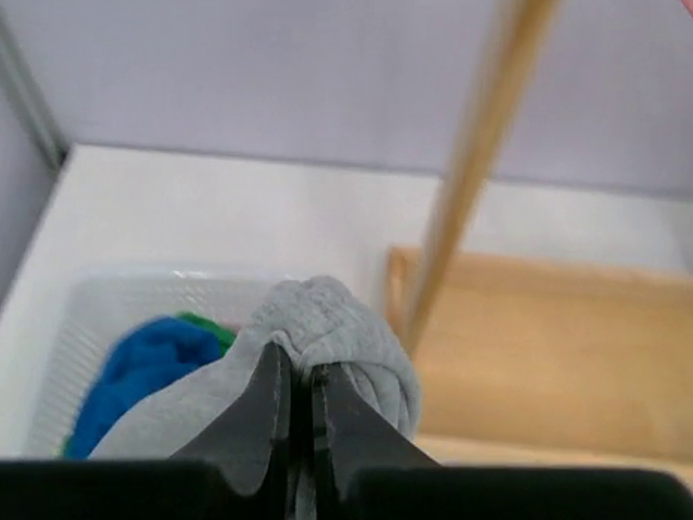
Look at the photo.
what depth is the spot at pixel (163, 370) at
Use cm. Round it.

47 cm

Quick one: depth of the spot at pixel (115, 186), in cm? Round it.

77 cm

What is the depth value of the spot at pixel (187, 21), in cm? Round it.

64 cm

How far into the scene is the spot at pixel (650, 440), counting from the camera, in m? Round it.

0.61 m

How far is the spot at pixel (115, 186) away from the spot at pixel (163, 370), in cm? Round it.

39 cm

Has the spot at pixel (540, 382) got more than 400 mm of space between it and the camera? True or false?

true

